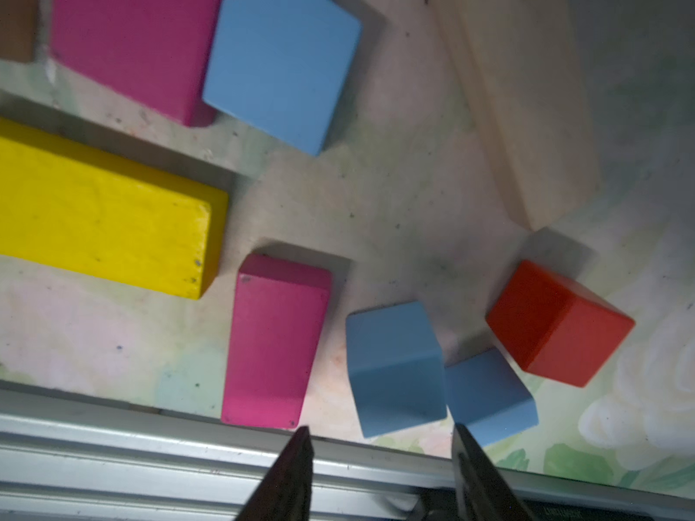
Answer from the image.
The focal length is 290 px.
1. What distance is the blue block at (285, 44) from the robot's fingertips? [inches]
4.1
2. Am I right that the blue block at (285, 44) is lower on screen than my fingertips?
no
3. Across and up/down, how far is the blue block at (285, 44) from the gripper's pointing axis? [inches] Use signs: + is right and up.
(-0.8, 4.0)
